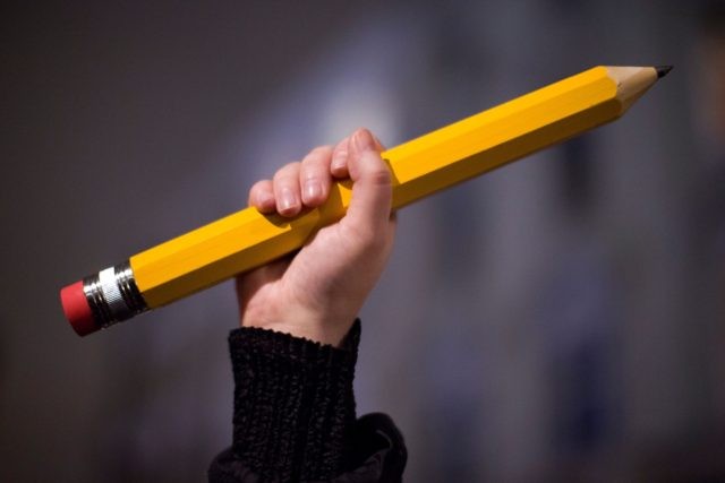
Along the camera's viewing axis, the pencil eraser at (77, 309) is 401 millimetres out.
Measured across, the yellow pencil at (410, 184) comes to 30 millimetres.
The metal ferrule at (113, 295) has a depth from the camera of 403 millimetres.
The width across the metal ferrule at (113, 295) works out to 31 millimetres.
